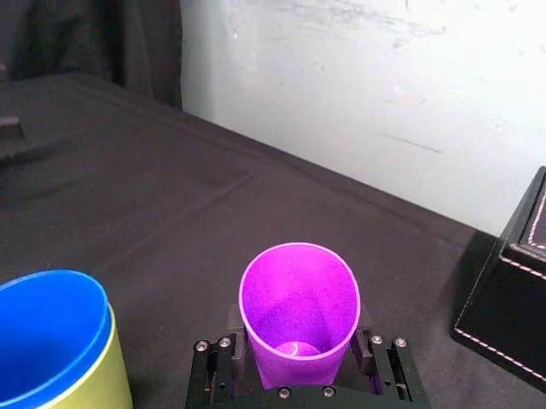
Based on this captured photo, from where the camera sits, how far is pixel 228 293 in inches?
10.79

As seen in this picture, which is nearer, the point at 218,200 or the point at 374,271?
the point at 374,271

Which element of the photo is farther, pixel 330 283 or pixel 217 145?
pixel 217 145

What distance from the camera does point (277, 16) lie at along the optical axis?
2.227 ft

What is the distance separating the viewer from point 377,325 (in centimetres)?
25.6

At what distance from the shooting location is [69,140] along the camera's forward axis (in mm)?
476

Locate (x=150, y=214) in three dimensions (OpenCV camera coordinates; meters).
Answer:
(-0.132, 0.005, 0.351)

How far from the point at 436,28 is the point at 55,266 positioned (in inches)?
23.23

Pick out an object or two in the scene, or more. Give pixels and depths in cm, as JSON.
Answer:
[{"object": "upright purple cup", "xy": [299, 311], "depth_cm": 20.1}]

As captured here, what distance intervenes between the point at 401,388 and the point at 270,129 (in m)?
0.747

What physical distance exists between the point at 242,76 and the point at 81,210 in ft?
1.886

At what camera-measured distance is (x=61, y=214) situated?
1.134 ft

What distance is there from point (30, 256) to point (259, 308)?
23.9 cm

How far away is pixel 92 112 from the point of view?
0.559 metres

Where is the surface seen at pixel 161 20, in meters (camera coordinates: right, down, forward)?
(-0.240, -0.399, 0.698)

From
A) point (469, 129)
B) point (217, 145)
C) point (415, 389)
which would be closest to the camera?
point (415, 389)

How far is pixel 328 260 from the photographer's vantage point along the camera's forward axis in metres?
0.176

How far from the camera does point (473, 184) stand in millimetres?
575
